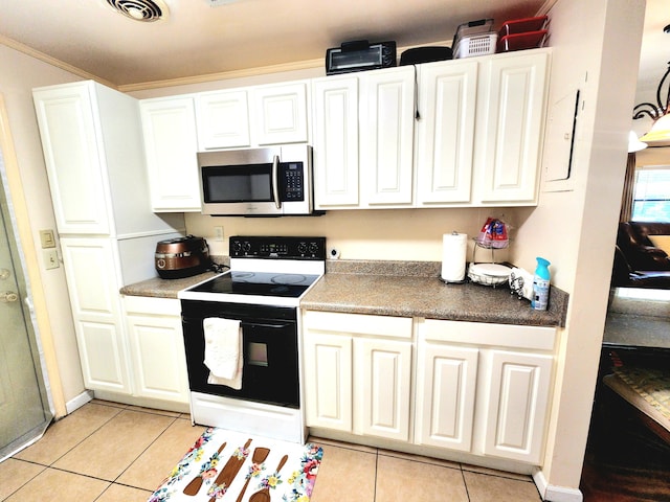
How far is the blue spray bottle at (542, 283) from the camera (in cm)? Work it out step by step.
Opposite edges: (543, 257), (539, 310)
Actual span ≈ 24.6 cm
Apparent span = √((543 - 539)² + (310 - 257)²) = 53 px
Focal length ≈ 270 px
Distance = focal length × actual span / apparent span = 270 × 24.6 / 53 = 125.3 cm
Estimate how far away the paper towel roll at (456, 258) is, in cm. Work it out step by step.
Opposite edges: (455, 232), (452, 283)
Actual span ≈ 30.8 cm
Apparent span = √((455 - 452)² + (283 - 232)²) = 51 px
Distance = focal length × actual span / apparent span = 270 × 30.8 / 51 = 163.1 cm
